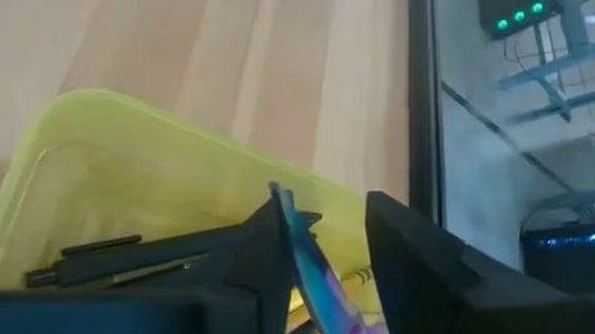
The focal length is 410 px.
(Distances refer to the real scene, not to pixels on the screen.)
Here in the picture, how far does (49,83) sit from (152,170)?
2.08 inches

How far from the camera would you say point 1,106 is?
14.4 centimetres

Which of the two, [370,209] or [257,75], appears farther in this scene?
[257,75]

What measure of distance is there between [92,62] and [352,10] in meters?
0.215

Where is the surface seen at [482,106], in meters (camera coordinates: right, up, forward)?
(1.147, 0.380, 2.535)

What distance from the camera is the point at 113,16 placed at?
182mm

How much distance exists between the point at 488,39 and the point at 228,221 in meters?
3.194

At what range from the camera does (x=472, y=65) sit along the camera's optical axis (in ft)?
8.503

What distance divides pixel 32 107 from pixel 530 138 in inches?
130.38

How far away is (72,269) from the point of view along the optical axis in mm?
140

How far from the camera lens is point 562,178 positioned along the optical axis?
9.751 ft

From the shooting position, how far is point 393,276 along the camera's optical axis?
0.288 feet

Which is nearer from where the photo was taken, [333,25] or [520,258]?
[333,25]

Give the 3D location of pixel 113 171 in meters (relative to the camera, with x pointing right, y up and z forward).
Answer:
(-0.076, -0.002, 0.166)

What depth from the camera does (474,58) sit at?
2.638m

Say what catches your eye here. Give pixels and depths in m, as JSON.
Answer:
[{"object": "scissors", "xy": [317, 285], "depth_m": 0.093}]

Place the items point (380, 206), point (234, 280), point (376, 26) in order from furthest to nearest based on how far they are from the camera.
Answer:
point (376, 26), point (380, 206), point (234, 280)

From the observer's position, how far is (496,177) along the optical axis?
240.9 centimetres
